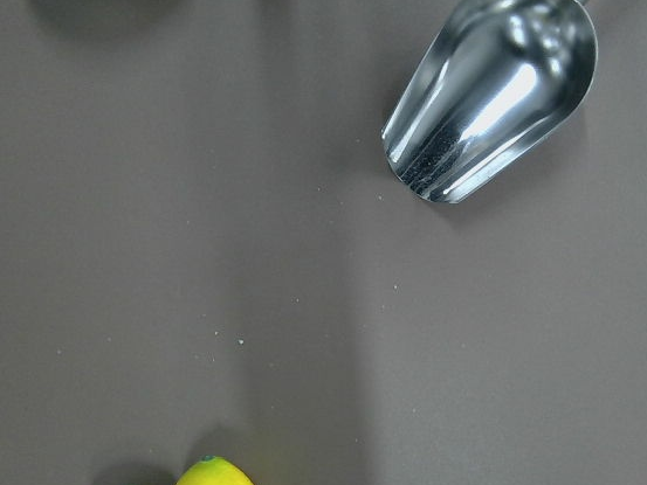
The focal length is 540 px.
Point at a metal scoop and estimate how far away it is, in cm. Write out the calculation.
Pixel: (506, 71)
Edges: (436, 36), (563, 120)
Size in pixels = √((563 - 436)² + (120 - 36)²) = 152 px
Physical size ≈ 9.5 cm
Depth = focal length · physical size / size in pixels = 540 · 9.5 / 152 = 33.8 cm
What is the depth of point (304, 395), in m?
0.386
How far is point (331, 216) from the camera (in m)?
0.382
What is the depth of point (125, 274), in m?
0.398
